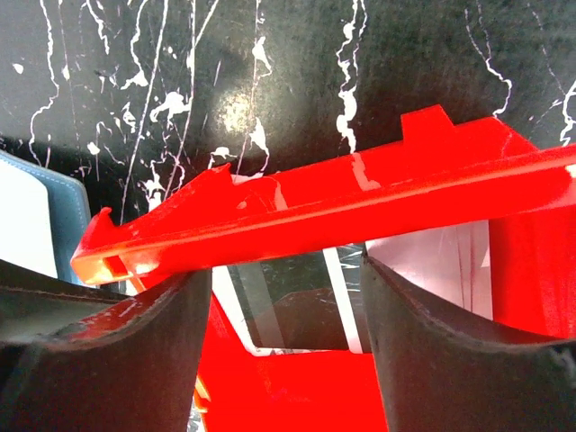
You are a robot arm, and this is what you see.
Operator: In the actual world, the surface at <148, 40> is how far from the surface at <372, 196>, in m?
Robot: That's roughly 0.121 metres.
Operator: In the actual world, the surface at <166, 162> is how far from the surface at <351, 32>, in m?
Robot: That's roughly 0.103 metres.
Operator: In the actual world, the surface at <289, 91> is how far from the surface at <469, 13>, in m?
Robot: That's roughly 0.068 metres.
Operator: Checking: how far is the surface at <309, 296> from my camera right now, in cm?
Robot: Maybe 18.7 centimetres.
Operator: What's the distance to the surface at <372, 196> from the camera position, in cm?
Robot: Roughly 9.0 centimetres from the viewpoint.
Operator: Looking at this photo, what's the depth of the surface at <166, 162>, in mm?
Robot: It's about 173 millimetres away.
